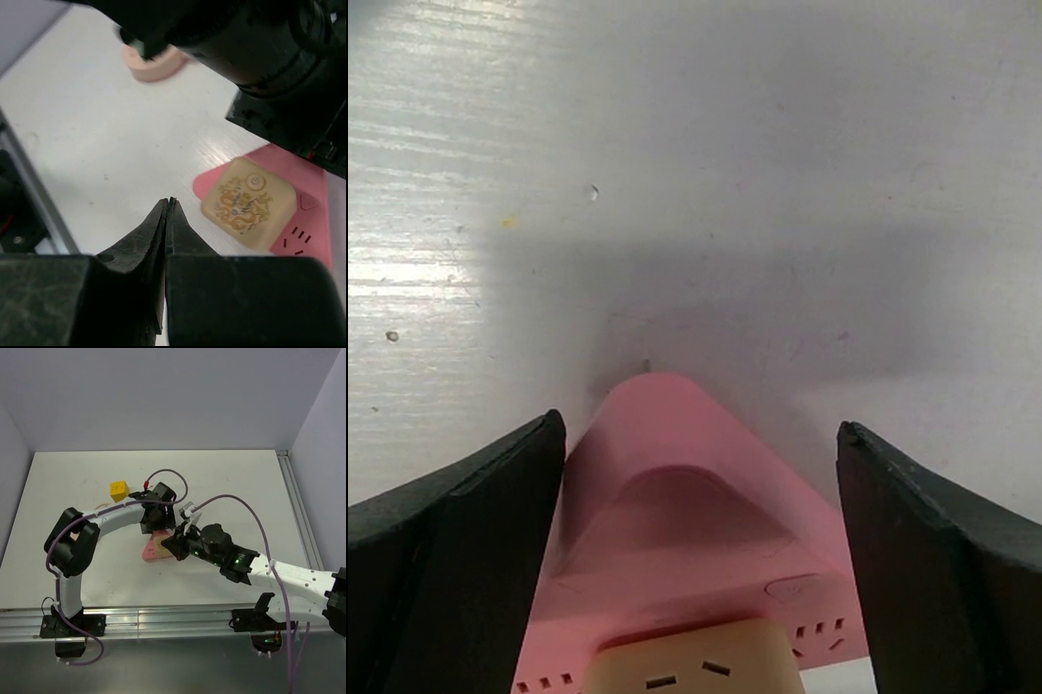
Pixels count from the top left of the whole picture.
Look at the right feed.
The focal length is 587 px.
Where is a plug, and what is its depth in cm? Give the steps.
Position in the image: (696, 675)
Opposite edges: (587, 666), (796, 666)
Apparent size = 796 - 587 = 209 px
Real size ~ 5.6 cm
Depth = focal length * real size / apparent size = 587 * 5.6 / 209 = 15.7 cm
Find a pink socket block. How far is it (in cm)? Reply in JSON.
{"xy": [681, 508], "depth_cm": 13.1}
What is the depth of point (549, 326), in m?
0.16
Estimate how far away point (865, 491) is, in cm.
12.0
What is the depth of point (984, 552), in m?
0.07
